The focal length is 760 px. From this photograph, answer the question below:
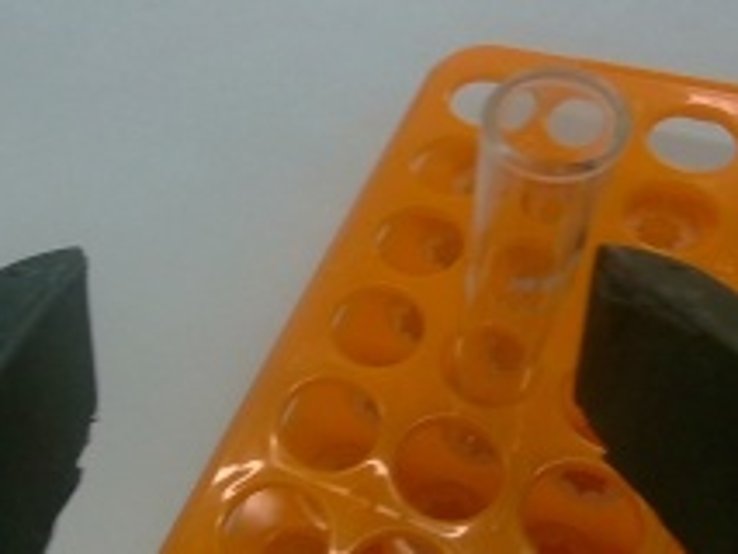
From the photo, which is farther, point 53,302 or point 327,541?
point 327,541

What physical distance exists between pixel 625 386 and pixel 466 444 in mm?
47

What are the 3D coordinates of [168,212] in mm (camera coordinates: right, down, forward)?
(-64, -20, 236)

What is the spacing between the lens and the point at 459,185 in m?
0.172

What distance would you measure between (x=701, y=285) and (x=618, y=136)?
0.020 meters

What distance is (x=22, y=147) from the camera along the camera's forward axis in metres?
0.260

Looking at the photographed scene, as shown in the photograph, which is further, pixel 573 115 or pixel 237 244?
pixel 237 244

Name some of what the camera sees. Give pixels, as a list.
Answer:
- clear glass tube [535,216]

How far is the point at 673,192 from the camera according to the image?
0.164 metres

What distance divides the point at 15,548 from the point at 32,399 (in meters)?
0.015

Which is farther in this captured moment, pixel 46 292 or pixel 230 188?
pixel 230 188

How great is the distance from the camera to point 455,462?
0.431 feet

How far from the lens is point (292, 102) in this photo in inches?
10.29

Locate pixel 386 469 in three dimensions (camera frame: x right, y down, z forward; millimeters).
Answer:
(3, 33, 131)

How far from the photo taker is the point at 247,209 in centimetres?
23.4

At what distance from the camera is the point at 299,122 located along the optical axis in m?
0.255

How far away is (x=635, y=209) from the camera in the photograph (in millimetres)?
163

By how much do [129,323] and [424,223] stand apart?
0.318ft
